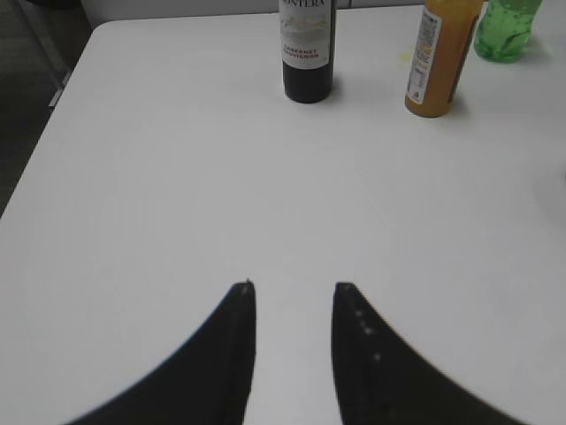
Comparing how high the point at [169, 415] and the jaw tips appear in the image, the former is lower.
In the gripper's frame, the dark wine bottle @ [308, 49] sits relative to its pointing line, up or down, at 6.0 cm up.
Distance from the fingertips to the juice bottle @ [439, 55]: 39.3 cm.
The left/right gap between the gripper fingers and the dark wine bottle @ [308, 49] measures 1.9 cm to the right.
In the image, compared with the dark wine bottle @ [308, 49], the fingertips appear lower.
